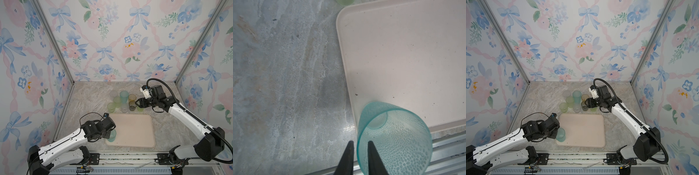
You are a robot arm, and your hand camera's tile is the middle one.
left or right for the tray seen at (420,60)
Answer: right
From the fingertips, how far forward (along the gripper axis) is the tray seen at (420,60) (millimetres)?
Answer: 154
